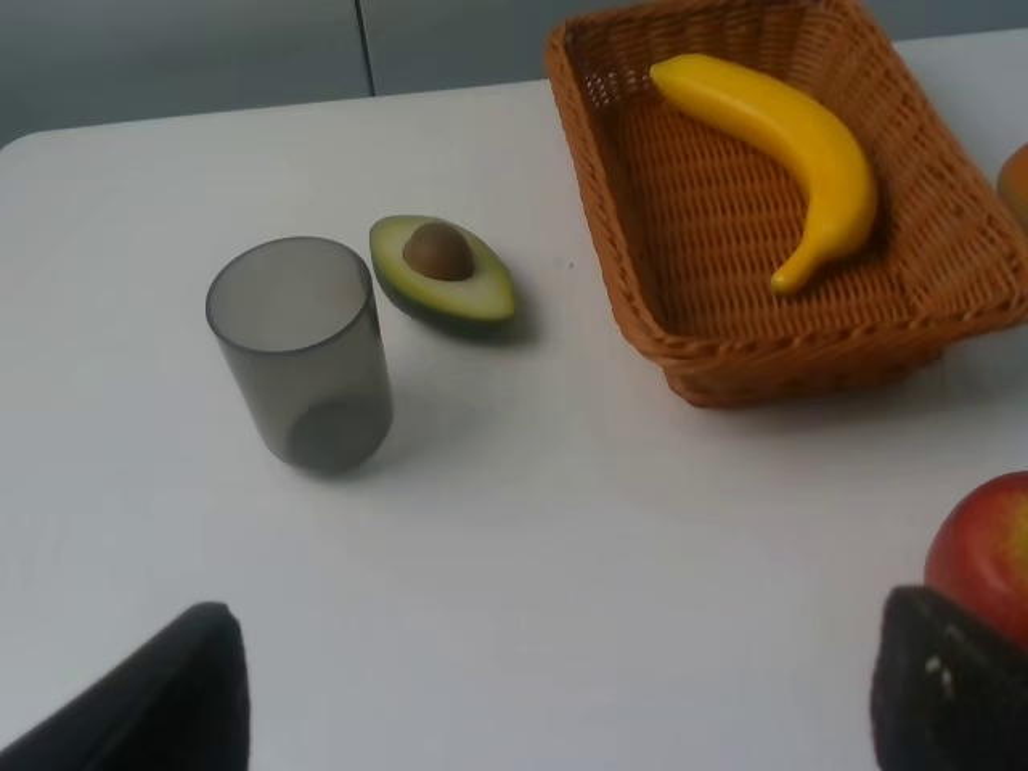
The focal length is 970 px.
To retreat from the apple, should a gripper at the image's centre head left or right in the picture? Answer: Left
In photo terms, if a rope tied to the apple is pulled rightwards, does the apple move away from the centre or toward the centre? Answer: Away from the centre
